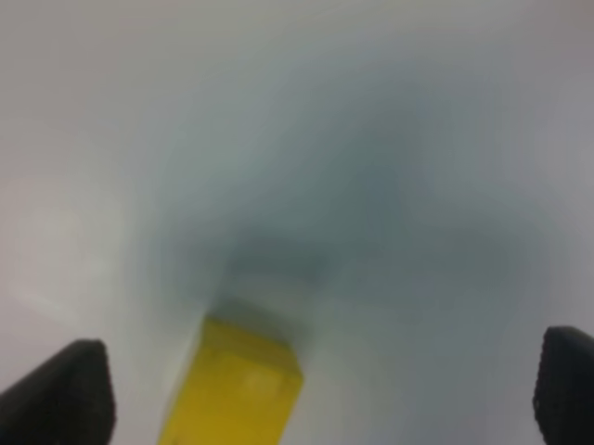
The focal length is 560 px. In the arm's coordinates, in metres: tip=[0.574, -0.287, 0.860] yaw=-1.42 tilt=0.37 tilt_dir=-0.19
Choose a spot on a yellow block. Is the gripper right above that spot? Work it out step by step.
Yellow block: pixel (244, 380)
Going straight down, the gripper lands at: (271, 287)
Gap right in the image ≈ -0.013 m
Gap up in the image ≈ -0.025 m
Image right, in the arm's axes = (cos(yaw), sin(yaw)) = (cos(-1.42), sin(-1.42)) = (0.150, -0.989)
Image up, in the arm's axes = (-sin(yaw), cos(yaw)) = (0.989, 0.150)
Move = gap right · image right + gap up · image up = -0.013 · (0.150, -0.989) + (-0.025) · (0.989, 0.150) = (-0.027, 0.009) m
New position = tip + move = (0.574, -0.287) + (-0.027, 0.009) = (0.547, -0.278) m
Length of the move = √((-0.027)² + 0.009²) = 0.028 m
Lined up (within 0.02 m)? 0.028 ≥ 0.02, so no
